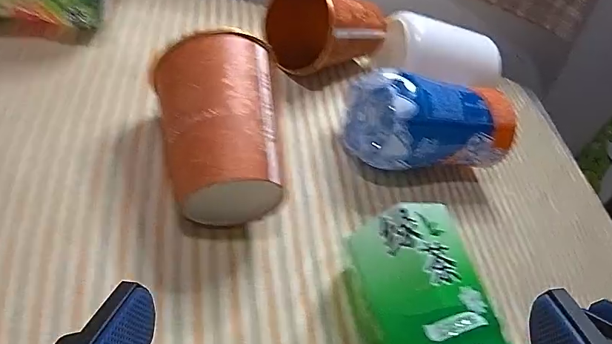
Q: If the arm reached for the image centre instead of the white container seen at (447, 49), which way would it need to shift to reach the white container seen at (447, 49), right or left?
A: right
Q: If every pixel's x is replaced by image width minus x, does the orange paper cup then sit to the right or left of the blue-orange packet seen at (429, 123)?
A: right
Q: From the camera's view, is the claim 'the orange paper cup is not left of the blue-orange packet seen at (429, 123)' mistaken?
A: yes
